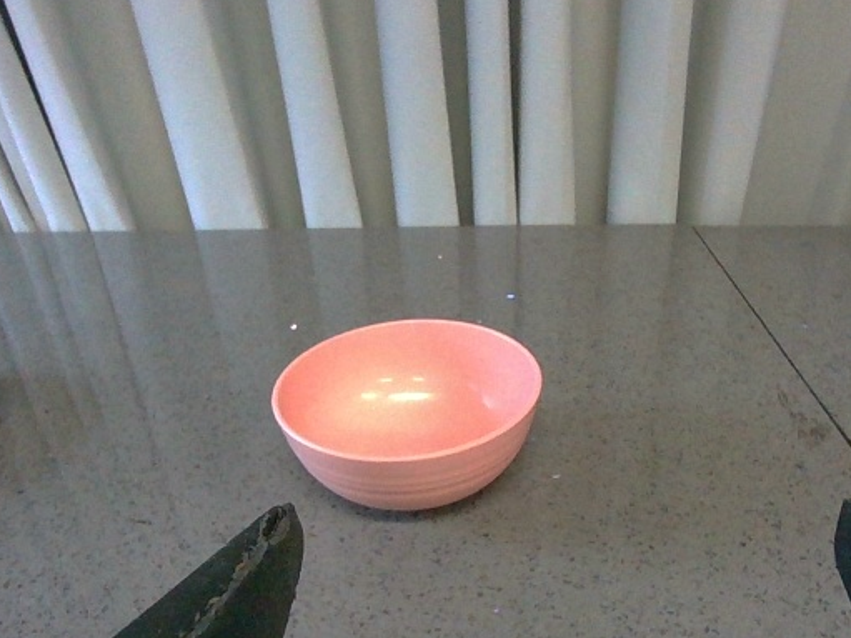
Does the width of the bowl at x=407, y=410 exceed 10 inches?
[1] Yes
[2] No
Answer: 2
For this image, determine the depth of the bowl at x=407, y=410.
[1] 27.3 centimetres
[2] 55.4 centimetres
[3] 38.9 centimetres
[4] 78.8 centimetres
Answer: 3
